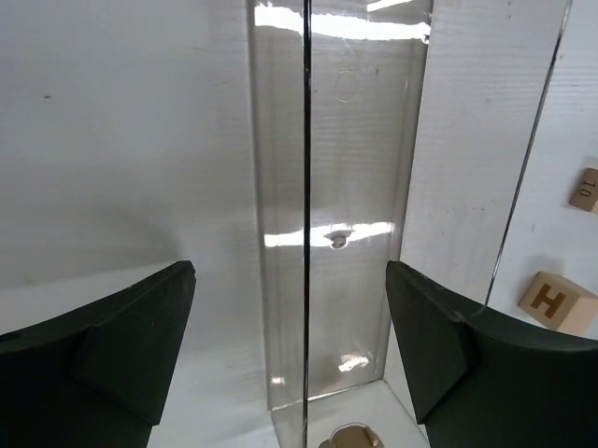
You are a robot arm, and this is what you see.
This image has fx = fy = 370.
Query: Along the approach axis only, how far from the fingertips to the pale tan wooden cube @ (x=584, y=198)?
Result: 7.2 cm.
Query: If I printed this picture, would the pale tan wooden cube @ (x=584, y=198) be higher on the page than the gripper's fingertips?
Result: Yes.
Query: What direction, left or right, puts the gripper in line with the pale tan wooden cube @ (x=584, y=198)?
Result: Right.
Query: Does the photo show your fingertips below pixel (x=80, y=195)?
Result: Yes.
